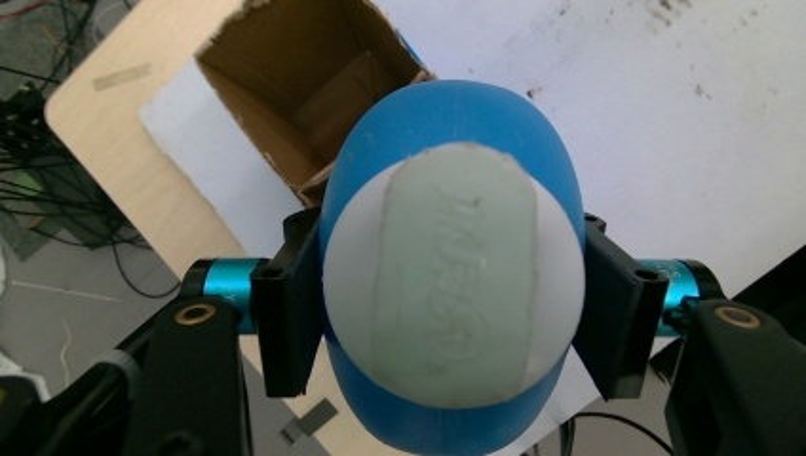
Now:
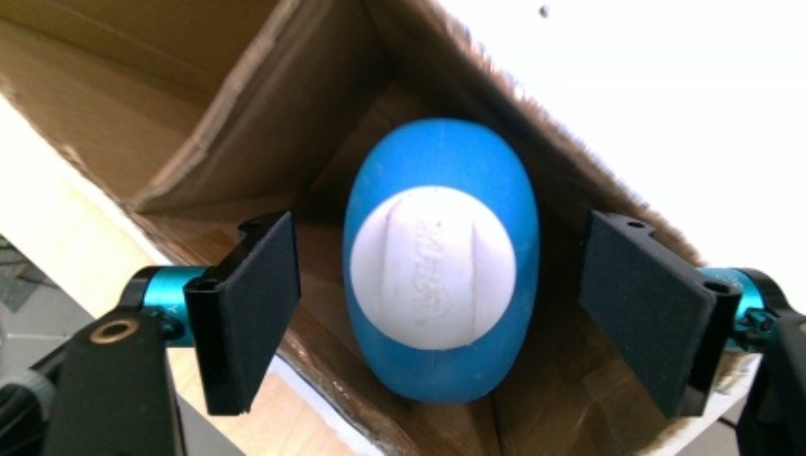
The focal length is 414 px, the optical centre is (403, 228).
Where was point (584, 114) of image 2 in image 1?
hidden
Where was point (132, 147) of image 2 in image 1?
[279, 156]
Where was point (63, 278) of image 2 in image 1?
[146, 230]
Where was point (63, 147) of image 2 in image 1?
[262, 156]
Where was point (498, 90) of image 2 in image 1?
moved
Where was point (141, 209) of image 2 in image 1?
[297, 193]
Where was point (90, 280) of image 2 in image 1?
[167, 234]
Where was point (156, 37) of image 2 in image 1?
[277, 80]
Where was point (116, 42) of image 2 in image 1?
[257, 84]
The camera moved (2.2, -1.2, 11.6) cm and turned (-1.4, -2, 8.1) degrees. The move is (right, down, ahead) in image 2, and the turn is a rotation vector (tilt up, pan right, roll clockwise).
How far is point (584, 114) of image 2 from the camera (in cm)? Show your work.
Same point in image 1: hidden, so can't triangulate
Depth by eye: about 25.4 cm
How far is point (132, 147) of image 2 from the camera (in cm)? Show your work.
Same point in image 1: (279, 156)
Lens distortion: small
With the camera's turn undone = (279, 156) rotated by (1.4, 2, -8.1) degrees = (285, 163)
Shift in x = 285 - 132 = 153 px
Pixels from centre = 285 - 403 = -118 px
Depth = (focal length * move right - pixels from centre * move ahead) / shift = (414 * 2.2 - (-118) * 11.6) / 153 = (910.8 - (-1368.8)) / 153 = 2279.6 / 153 = 14.9 cm
